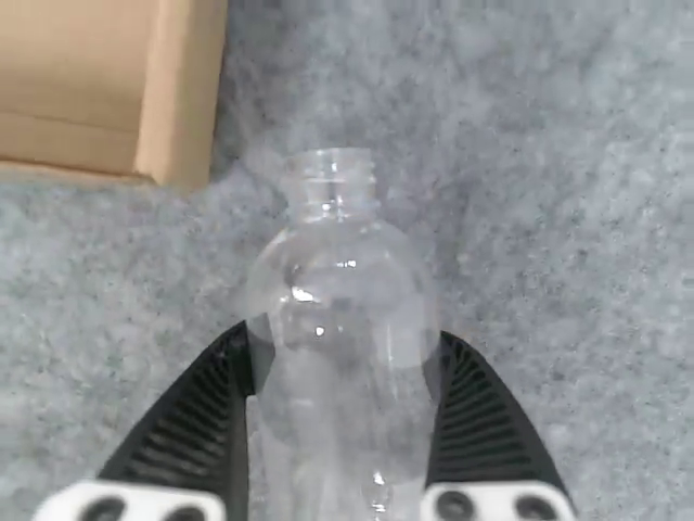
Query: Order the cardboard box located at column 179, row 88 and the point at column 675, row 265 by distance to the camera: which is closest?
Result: The cardboard box located at column 179, row 88 is the nearer one.
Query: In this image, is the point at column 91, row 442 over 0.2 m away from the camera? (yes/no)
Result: no
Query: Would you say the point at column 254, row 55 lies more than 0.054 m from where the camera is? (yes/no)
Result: yes
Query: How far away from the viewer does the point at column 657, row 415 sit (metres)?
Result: I'd estimate 0.166 m.
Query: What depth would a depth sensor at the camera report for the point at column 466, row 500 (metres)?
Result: I'd estimate 0.077 m.
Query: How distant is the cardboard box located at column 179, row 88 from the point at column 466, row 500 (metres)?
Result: Around 0.080 m.
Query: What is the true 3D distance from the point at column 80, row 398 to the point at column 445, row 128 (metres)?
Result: Around 0.126 m.
